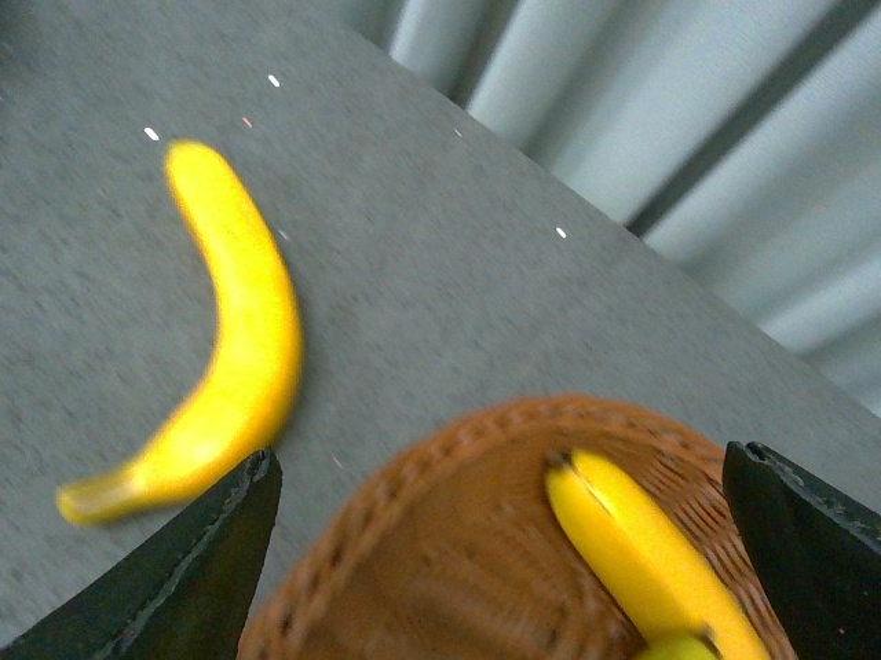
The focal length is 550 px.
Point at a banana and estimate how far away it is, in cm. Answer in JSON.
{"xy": [653, 571], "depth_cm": 22.6}
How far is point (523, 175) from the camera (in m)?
0.411
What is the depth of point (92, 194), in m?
0.280
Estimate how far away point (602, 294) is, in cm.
37.3
